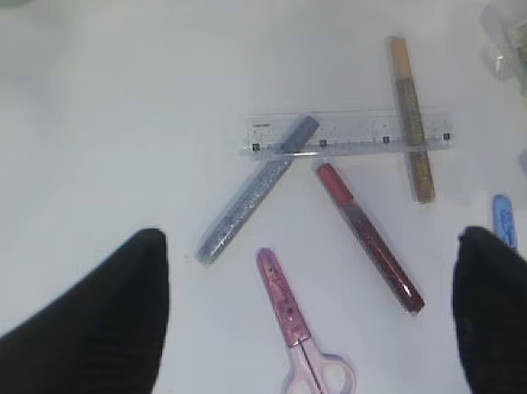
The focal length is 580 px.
For alignment with the pink scissors at (299, 330), what lateral step should the arm take? Reply in plain English.

Roughly 0.5 cm to the left for the pink scissors at (299, 330).

The pink scissors at (299, 330) relative to the end effector axis, up/down, as seen from the wrist camera? Answer in a sentence.

That's 22.0 cm down, gripper frame.

